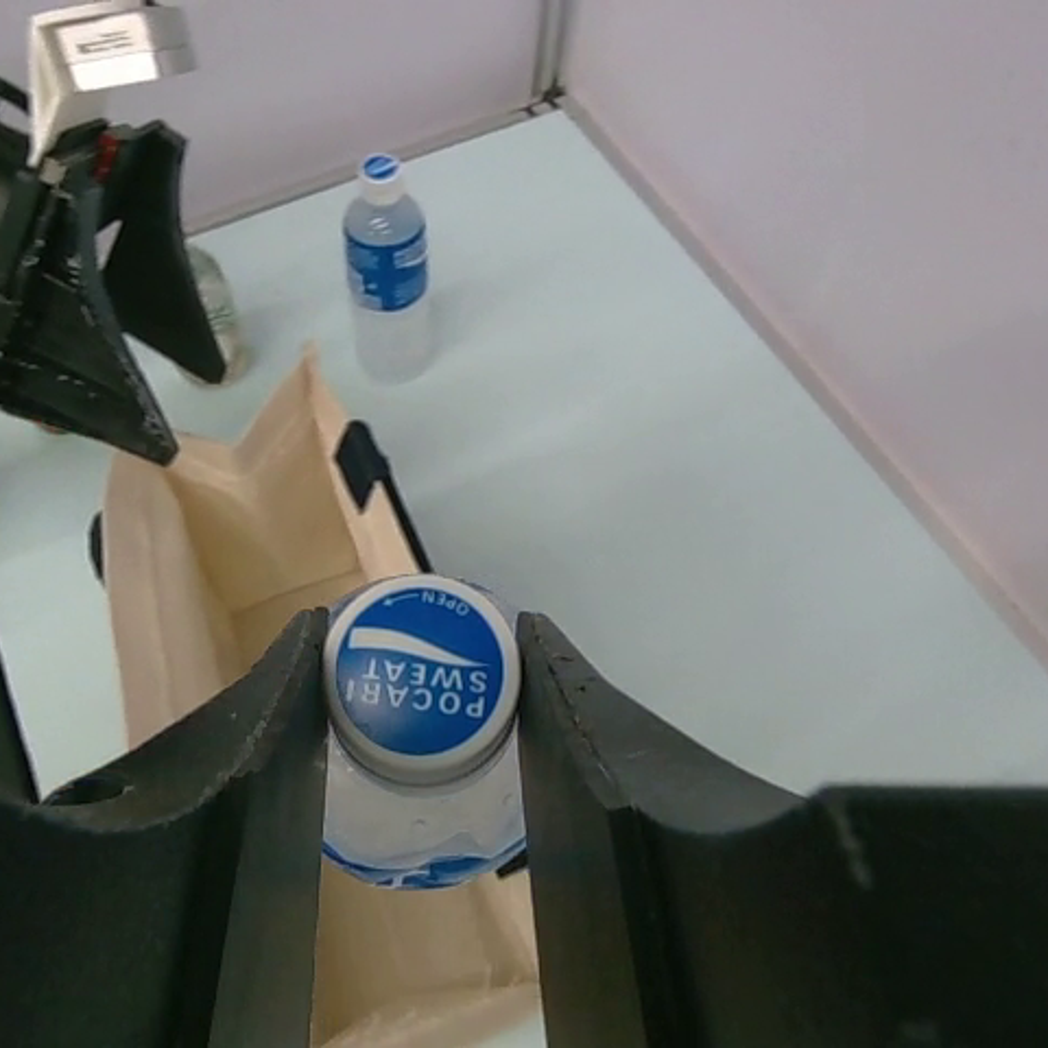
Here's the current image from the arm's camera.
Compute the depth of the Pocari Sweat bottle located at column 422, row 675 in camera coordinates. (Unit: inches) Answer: 4.7in or so.
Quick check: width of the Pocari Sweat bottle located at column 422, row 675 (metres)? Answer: About 0.026m, judging by the image.
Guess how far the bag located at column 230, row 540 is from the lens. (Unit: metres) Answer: 0.526m, roughly.
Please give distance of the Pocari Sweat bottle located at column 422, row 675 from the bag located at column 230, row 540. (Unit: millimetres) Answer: Roughly 425mm in a straight line.
